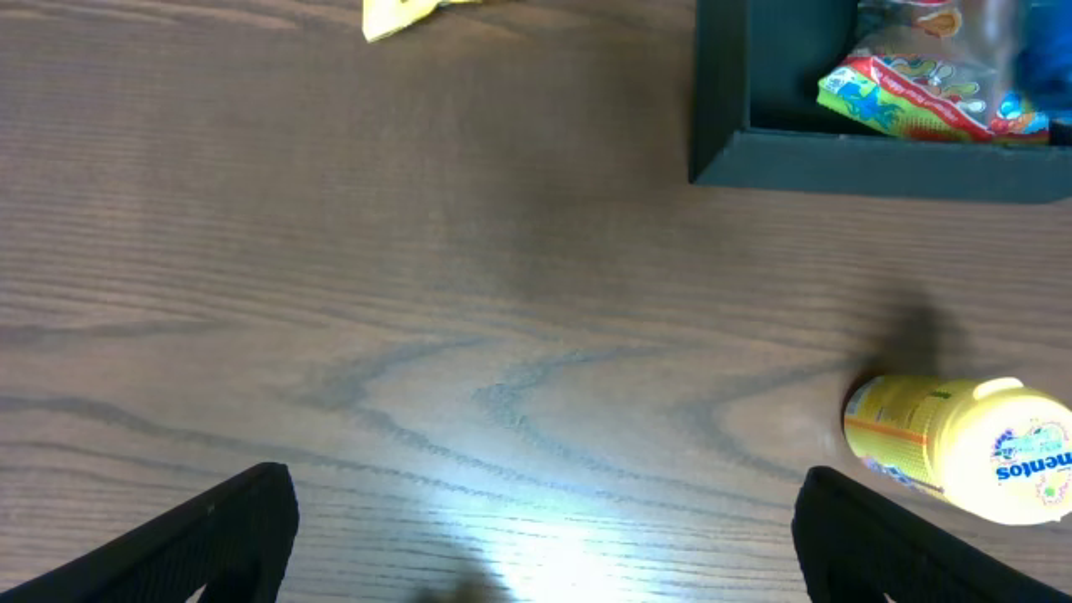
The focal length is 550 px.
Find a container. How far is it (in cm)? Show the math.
Position in the image: (965, 438)
Opposite edges: (957, 505), (959, 380)
Span in pixels = √((959 − 957)² + (505 − 380)²) = 125 px
Actual span ≈ 5.1 cm
Depth = focal length × actual span / span in pixels = 550 × 5.1 / 125 = 22.4 cm
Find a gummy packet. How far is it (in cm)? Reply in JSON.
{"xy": [922, 84], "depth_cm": 27.1}
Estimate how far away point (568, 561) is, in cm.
29.9
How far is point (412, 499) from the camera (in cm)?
30.3
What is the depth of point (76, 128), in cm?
32.4
